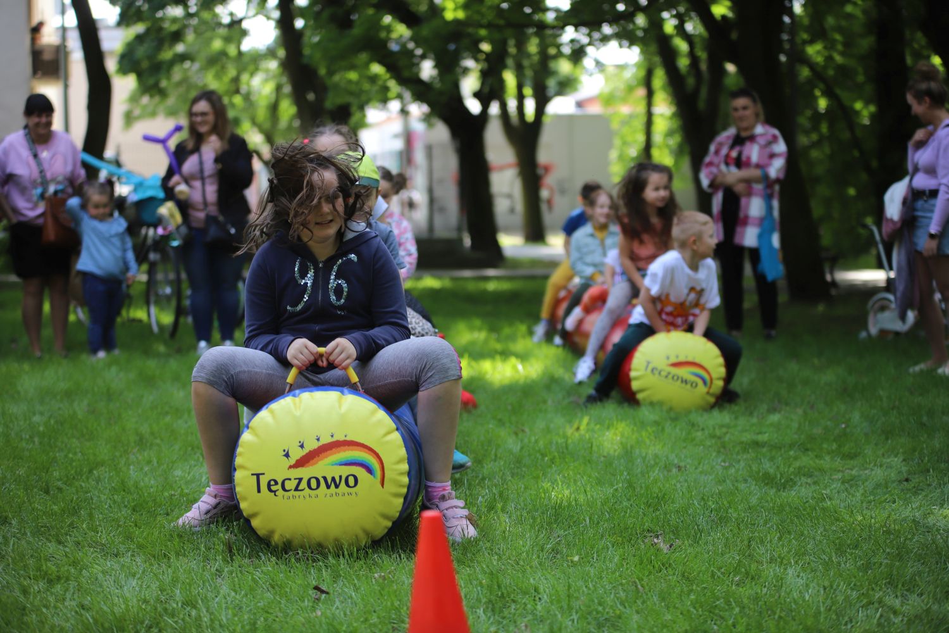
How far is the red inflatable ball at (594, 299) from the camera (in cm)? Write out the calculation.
Edges: (606, 285), (583, 311)
True size ≈ 30.5 cm
Apparent size = √((606 - 583)² + (311 - 285)²) = 35 px
Focal length ≈ 1000 px
Depth = focal length × true size / apparent size = 1000 × 30.5 / 35 = 871.4 cm
